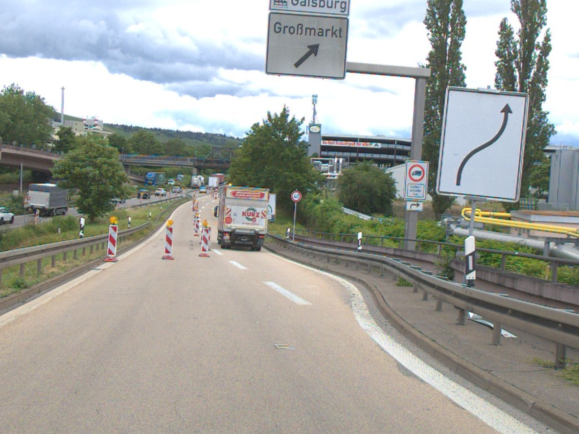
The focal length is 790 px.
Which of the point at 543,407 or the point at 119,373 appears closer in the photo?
the point at 543,407

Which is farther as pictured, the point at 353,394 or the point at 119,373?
the point at 119,373

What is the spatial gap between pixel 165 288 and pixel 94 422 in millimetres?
11841

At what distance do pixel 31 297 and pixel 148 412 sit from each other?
9.37 m

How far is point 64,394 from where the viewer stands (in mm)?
6972

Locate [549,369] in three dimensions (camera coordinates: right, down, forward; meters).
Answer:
(2.69, 1.50, 8.30)

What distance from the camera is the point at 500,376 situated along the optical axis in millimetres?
7967

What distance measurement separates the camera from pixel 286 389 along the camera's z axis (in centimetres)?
752

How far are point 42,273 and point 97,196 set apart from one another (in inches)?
1973

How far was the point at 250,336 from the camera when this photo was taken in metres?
10.9

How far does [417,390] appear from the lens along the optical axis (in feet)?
25.2

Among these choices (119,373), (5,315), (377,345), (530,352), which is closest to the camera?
(119,373)

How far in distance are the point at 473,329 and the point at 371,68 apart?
16.6m

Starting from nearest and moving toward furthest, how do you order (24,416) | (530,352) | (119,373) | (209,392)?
(24,416)
(209,392)
(119,373)
(530,352)

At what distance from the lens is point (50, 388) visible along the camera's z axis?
285 inches

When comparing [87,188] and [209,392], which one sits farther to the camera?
[87,188]

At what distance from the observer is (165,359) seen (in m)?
8.86

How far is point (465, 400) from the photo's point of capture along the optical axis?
7242mm

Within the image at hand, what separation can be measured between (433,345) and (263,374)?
277cm

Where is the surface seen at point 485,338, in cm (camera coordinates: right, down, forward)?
(266, 158, 1086)

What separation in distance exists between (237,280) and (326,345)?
35.3ft

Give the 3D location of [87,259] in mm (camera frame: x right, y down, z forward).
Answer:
(-6464, 1297, 25017)

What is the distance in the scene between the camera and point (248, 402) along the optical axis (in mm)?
6934
